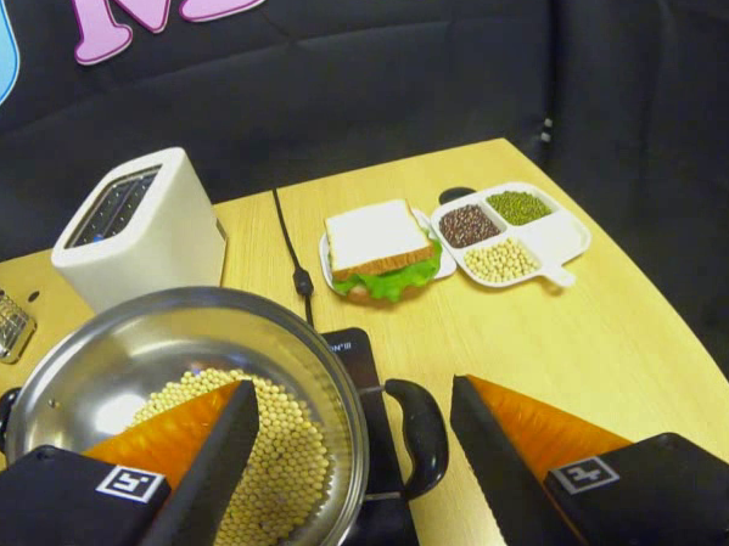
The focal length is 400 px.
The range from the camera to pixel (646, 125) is 22.7 in.
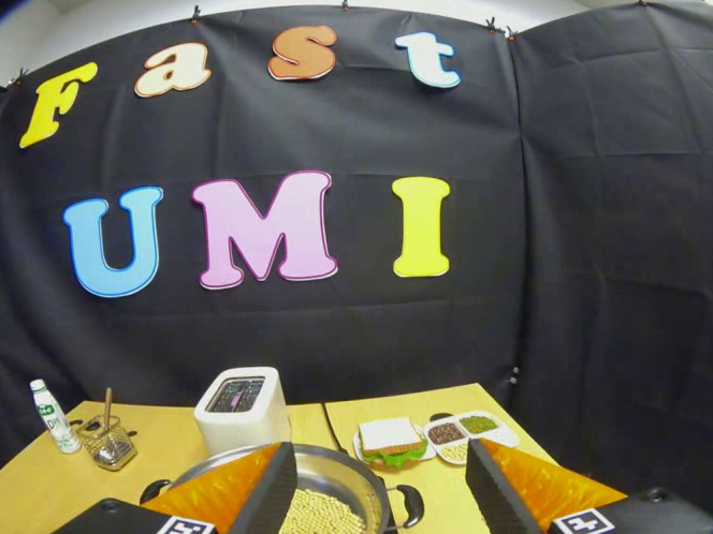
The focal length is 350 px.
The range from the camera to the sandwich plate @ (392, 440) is 20.6 in.
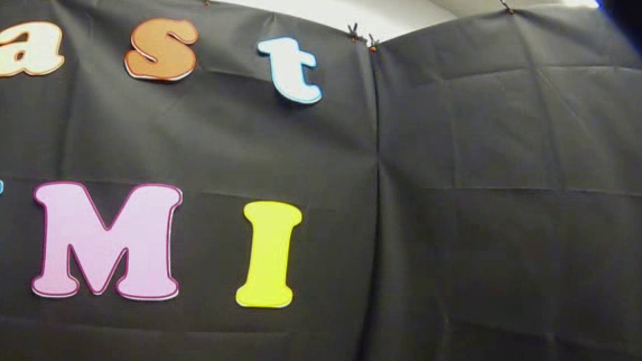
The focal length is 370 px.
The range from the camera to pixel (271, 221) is 37.0 in.
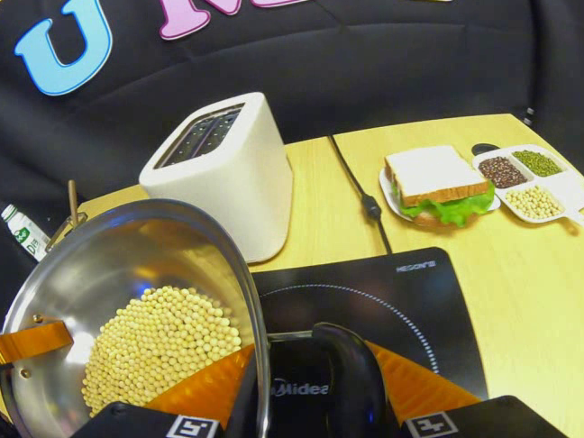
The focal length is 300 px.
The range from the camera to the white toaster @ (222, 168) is 10.3 in.
